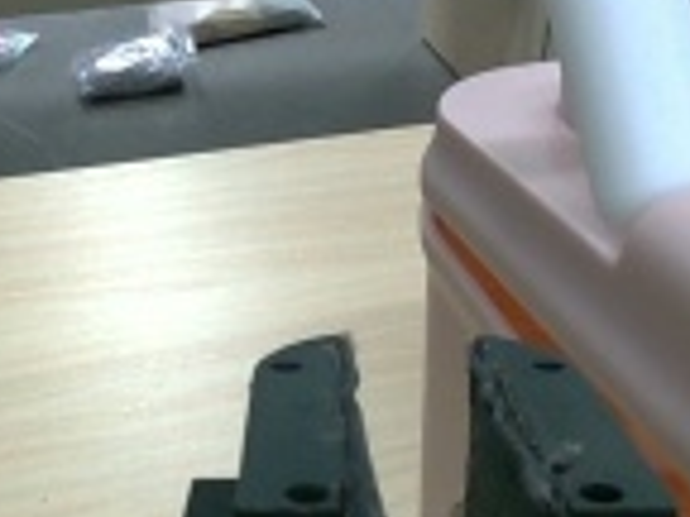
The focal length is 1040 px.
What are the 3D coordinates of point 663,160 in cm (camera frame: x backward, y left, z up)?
(-15.0, -4.5, 1.4)

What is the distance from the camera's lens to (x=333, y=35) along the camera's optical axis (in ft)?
7.39

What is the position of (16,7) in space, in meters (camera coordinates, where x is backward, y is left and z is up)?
(-1.475, 0.460, 0.350)

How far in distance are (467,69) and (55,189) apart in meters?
1.56

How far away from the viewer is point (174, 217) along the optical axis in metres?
0.45

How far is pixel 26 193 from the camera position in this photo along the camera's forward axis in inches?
18.31

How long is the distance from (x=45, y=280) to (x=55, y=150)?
1.46 m

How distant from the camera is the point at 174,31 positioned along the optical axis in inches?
81.48

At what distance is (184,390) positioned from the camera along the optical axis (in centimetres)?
35.2

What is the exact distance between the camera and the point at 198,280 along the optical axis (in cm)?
41.0

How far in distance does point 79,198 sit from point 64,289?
0.07m

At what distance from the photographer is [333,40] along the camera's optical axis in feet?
7.33

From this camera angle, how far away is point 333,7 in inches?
94.03

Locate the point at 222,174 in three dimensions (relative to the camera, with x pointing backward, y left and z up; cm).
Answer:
(-48.2, 5.7, 3.8)

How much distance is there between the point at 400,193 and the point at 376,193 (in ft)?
0.04

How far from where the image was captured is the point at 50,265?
1.372 feet
